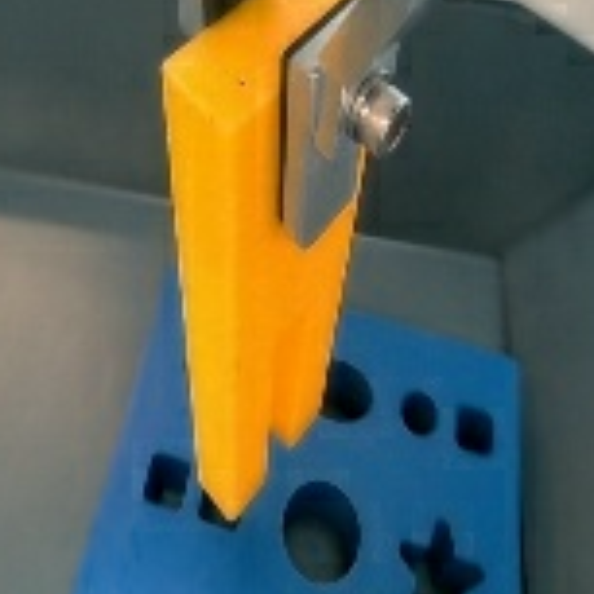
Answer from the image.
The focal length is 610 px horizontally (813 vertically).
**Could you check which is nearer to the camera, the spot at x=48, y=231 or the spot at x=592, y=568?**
The spot at x=592, y=568.

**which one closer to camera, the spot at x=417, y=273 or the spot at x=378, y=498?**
The spot at x=378, y=498.

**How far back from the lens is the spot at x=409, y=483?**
353 mm.

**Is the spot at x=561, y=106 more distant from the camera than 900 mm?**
Nope.

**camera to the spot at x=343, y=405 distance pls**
412 mm.

